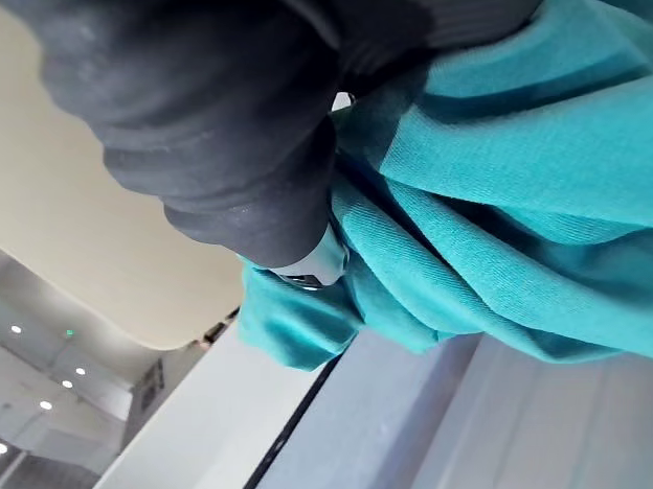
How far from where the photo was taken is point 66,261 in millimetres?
315

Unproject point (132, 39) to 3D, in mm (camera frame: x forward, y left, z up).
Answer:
(46, 28, 30)

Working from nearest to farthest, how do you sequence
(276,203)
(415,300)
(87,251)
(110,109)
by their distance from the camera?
(110,109) < (276,203) < (415,300) < (87,251)

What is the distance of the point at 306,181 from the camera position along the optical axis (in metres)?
0.08

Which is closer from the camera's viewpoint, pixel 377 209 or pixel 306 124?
pixel 306 124

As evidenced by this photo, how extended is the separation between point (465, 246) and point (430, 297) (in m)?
0.02

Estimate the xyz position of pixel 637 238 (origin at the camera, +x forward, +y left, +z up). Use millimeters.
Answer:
(81, -78, 1)

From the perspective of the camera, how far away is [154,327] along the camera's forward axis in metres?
0.34

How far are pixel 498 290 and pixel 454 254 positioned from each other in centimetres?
1.5

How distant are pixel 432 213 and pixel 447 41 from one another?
38 mm

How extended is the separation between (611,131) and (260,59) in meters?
0.07

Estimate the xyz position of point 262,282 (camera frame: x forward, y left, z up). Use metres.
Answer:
(0.115, 0.024, -0.014)

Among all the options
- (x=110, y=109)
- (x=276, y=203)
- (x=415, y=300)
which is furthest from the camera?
(x=415, y=300)

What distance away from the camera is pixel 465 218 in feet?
0.28

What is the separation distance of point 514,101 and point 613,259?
4.8 centimetres

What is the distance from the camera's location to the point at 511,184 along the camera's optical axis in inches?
2.88

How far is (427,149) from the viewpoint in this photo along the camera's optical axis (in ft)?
0.25

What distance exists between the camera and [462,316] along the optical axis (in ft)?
0.31

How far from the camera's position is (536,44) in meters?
0.07

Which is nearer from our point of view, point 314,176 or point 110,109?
point 110,109

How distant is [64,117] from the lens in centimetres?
29.3

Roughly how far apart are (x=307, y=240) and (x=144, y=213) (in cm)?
29.6

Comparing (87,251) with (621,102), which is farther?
(87,251)
